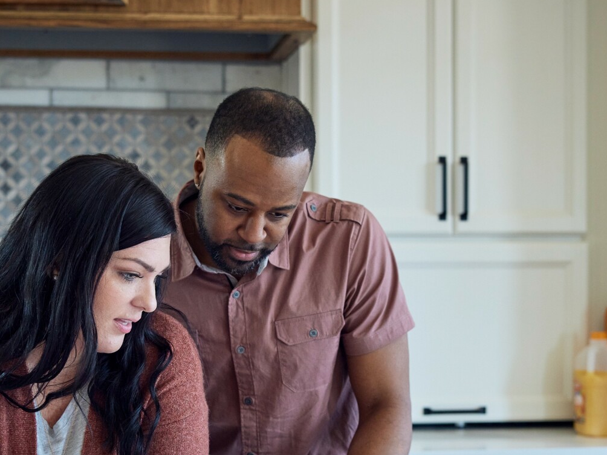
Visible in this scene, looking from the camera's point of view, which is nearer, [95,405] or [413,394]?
[95,405]

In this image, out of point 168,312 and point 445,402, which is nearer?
point 168,312

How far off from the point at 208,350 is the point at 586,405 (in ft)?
4.09

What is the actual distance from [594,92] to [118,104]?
1.40 metres

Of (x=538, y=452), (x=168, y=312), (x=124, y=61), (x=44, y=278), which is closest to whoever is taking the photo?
(x=44, y=278)

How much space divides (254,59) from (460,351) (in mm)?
1079

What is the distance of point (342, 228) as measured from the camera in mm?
1760

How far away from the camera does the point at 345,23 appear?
2.45 m

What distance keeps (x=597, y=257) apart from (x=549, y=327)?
25 cm

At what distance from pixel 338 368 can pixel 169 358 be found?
486mm

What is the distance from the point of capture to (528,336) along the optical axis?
2.54 meters

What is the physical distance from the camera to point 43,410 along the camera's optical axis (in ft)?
4.36

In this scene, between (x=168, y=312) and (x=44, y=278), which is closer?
(x=44, y=278)

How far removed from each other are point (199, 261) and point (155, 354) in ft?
1.00

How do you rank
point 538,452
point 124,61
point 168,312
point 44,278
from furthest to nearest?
point 124,61 → point 538,452 → point 168,312 → point 44,278

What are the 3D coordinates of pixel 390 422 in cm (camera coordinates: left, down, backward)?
(-16, 35, -163)

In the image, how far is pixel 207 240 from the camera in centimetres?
155

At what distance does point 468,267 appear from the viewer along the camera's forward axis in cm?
251

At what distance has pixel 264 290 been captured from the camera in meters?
1.70

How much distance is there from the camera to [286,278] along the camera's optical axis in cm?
172

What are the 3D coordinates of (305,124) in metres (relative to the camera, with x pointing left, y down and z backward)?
(0.00, -0.17, -1.49)

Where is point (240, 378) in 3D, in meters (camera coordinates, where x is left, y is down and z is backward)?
(0.12, 0.28, -1.68)

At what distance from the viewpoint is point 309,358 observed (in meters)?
1.70
